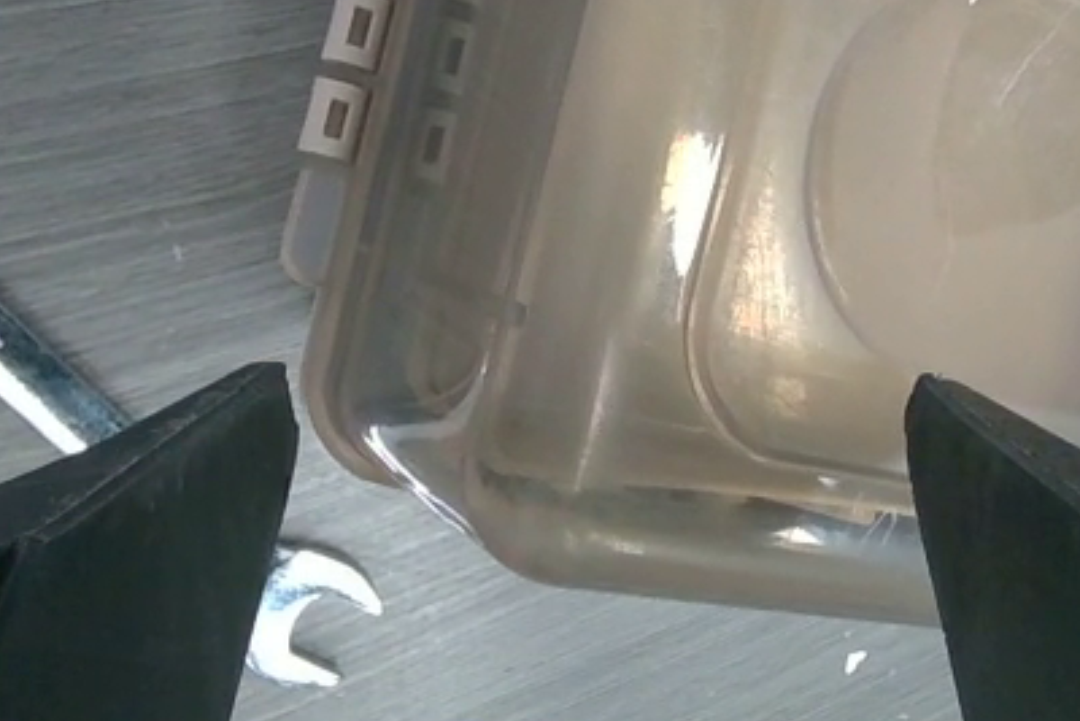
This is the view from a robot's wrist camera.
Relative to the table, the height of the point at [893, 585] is 21 centimeters.
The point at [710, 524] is 21 centimeters above the table.
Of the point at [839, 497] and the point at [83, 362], the point at [839, 497] is higher.
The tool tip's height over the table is 20 centimeters.
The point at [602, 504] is 21 centimeters above the table.
